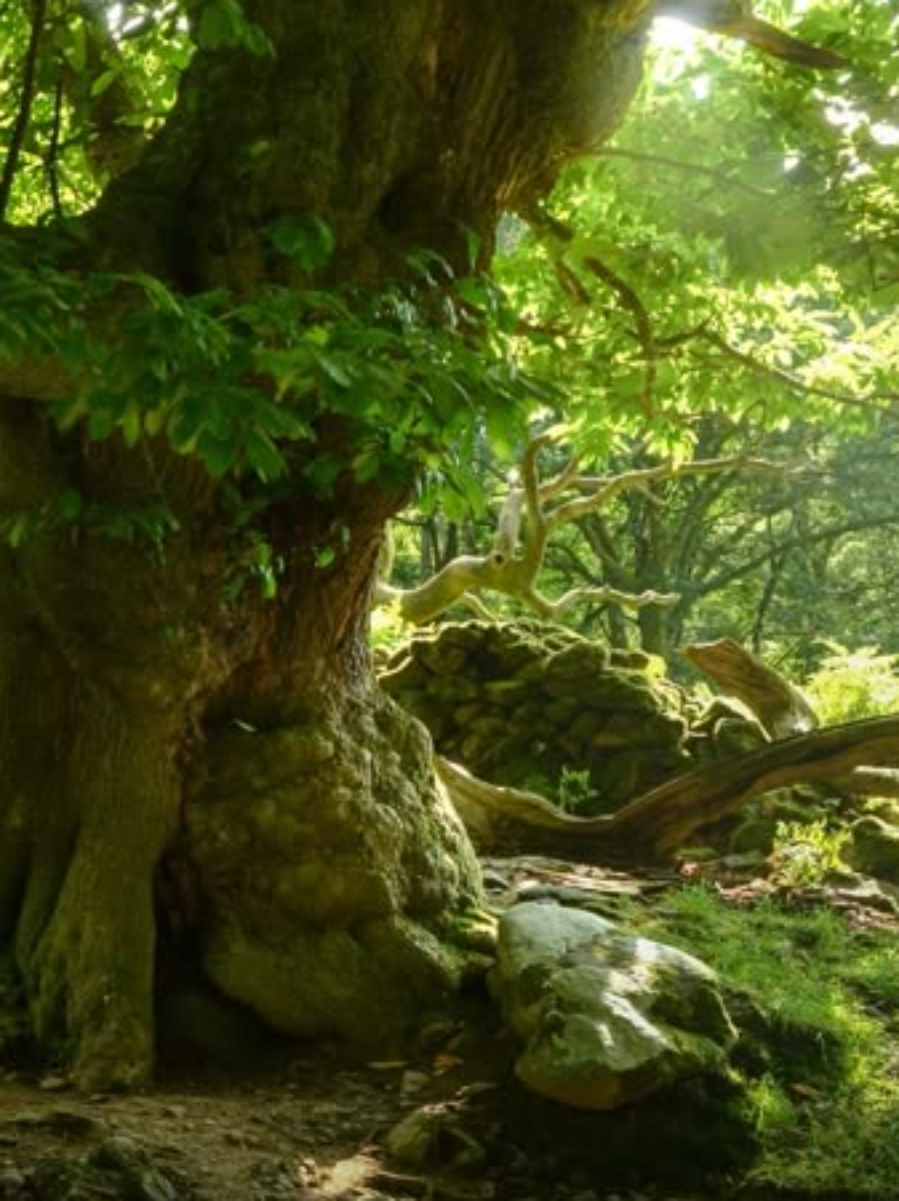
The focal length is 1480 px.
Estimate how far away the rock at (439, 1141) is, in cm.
543.4
